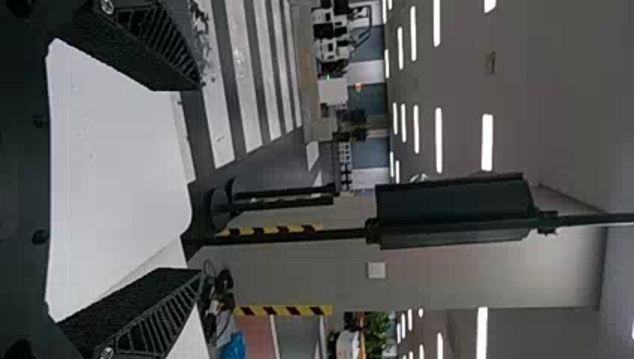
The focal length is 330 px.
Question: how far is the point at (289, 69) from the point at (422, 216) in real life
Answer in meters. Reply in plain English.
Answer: The point at (422, 216) and the point at (289, 69) are 4.57 m apart.

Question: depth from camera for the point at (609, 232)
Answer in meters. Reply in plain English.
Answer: The point at (609, 232) lies at roughly 2.12 m from the camera.

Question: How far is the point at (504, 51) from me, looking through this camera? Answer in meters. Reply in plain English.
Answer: From the viewpoint of this photo, the point at (504, 51) is 3.40 m away.

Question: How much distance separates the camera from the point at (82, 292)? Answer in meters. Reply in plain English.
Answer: From the lens, the point at (82, 292) is about 0.40 m away.

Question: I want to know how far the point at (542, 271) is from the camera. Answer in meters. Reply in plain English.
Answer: The estimated depth of the point at (542, 271) from the camera is 2.23 m.

